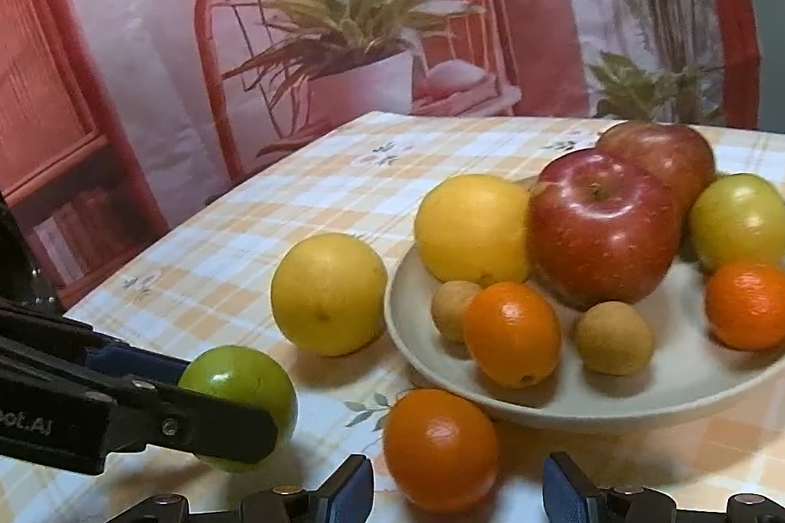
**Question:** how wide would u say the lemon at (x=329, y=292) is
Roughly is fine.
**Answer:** 5 cm

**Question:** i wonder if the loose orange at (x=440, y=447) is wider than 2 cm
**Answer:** Yes

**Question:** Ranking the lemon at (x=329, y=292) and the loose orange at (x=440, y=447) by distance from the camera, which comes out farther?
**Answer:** The lemon

